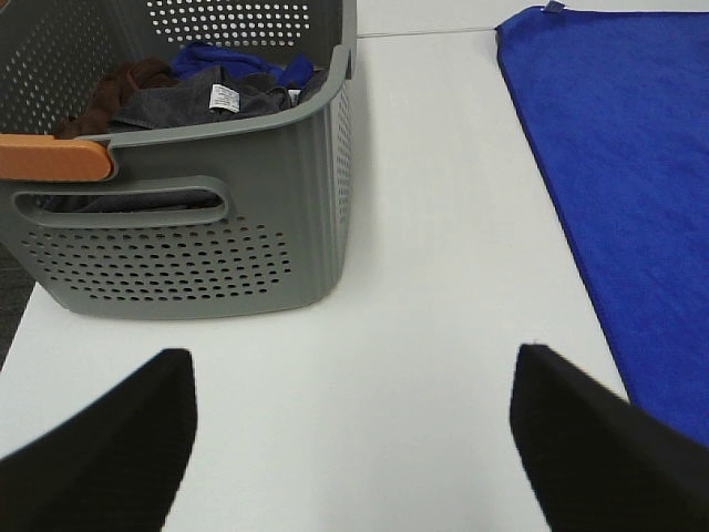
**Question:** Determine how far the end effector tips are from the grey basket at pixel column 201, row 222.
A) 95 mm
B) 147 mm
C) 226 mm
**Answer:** C

